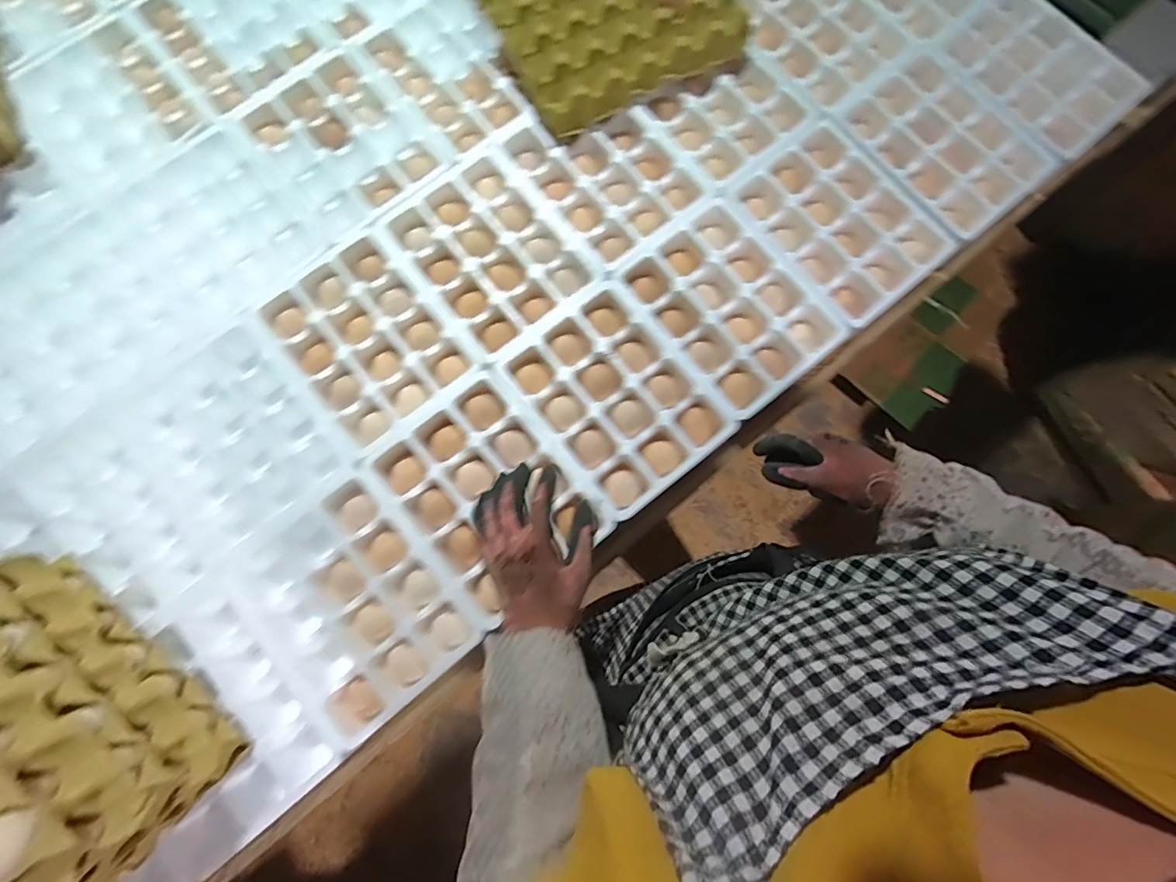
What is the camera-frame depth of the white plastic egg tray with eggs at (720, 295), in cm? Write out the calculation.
Opposite edges: (672, 237), (792, 371)
Real size across the view ≈ 22.9 cm
Apparent size = √((792 − 672)² + (371 − 237)²) = 180 px
Focal length ≈ 510 px
Distance from the camera = focal length × real size / apparent size = 510 × 22.9 / 180 = 64.9 cm
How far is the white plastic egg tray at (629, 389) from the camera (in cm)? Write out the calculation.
Opposite edges: (558, 326), (676, 470)
Real size across the view ≈ 22.7 cm
Apparent size = √((676 − 558)² + (470 − 326)²) = 186 px
Distance from the camera = focal length × real size / apparent size = 510 × 22.7 / 186 = 62.2 cm
